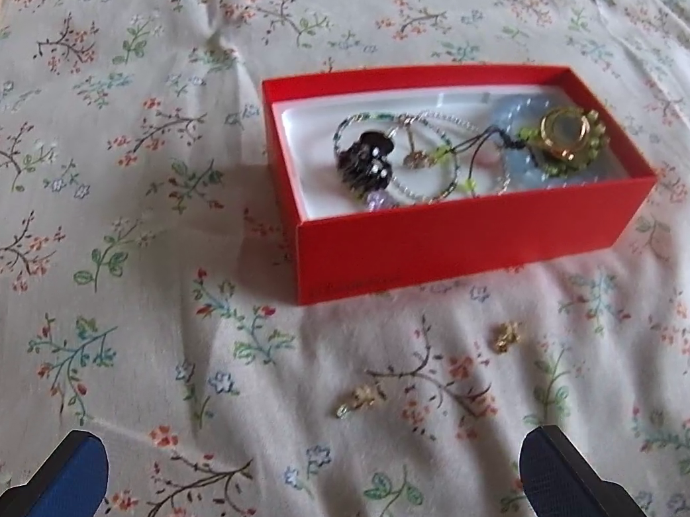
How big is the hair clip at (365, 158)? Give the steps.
True size: about 2.3 cm
Edge pixels: (353, 142), (387, 186)
Apparent size = sqrt((387 - 353)^2 + (186 - 142)^2) = 56 px
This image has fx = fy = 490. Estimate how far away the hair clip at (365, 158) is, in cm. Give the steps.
Distance from the camera = focal length * true size / apparent size = 490 * 2.3 / 56 = 20.1 cm
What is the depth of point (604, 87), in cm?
30.5
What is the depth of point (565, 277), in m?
0.225
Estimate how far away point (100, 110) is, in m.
0.277
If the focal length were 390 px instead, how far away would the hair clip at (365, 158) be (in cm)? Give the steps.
Distance from the camera = focal length * true size / apparent size = 390 * 2.3 / 56 = 16.0 cm
